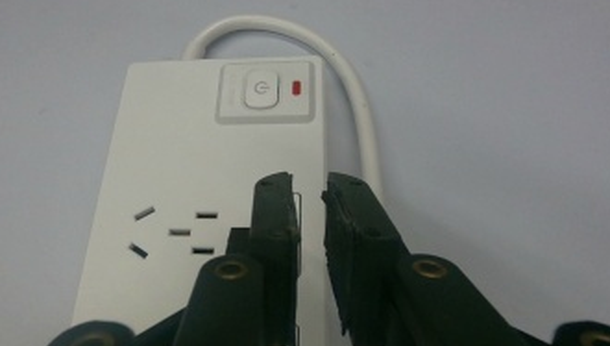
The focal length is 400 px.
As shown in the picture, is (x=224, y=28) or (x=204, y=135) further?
(x=224, y=28)

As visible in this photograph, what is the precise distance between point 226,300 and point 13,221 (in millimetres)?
157

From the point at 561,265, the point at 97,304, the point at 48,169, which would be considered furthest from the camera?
the point at 48,169

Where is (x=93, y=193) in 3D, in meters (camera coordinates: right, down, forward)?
(-0.095, 0.009, 0.172)

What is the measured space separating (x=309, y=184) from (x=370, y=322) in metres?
0.079

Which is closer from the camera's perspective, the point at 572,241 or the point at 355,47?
the point at 572,241

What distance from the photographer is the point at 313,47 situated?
19.4 centimetres

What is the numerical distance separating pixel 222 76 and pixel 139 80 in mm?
37

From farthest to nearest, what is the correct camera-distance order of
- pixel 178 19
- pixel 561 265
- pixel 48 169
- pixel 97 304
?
pixel 178 19
pixel 48 169
pixel 561 265
pixel 97 304

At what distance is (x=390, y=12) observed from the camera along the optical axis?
8.10 inches

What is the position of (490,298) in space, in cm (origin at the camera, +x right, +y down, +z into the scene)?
(6.6, 4.5, 14.8)

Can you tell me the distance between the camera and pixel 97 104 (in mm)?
191

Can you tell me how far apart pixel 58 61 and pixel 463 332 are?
0.228 metres

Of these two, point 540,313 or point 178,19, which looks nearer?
point 540,313

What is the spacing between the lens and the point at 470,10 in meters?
0.204

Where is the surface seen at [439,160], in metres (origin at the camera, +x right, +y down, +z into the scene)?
(0.055, -0.005, 0.171)

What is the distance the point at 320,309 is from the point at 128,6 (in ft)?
0.634

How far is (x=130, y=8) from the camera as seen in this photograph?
0.711ft

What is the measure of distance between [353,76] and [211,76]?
2.46 inches

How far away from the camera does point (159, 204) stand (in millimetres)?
143

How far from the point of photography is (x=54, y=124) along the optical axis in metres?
0.188

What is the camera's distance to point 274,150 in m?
0.149

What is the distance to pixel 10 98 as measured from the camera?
19.5 cm
